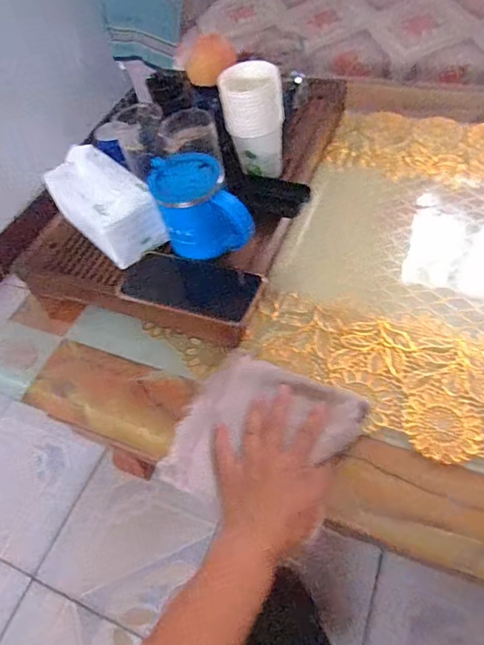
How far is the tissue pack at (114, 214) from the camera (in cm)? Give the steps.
Edge pixels: (68, 151), (167, 241)
Real size ≈ 17.3 cm
Size in the image = √((167 - 68)² + (241 - 151)²) = 134 px
Focal length ≈ 450 px
Depth = focal length · real size / size in the image = 450 · 17.3 / 134 = 58.1 cm
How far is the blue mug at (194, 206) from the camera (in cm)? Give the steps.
Edge pixels: (178, 153), (219, 257)
Real size ≈ 13.3 cm
Size in the image = √((219 - 178)² + (257 - 153)²) = 112 px
Depth = focal length · real size / size in the image = 450 · 13.3 / 112 = 53.4 cm
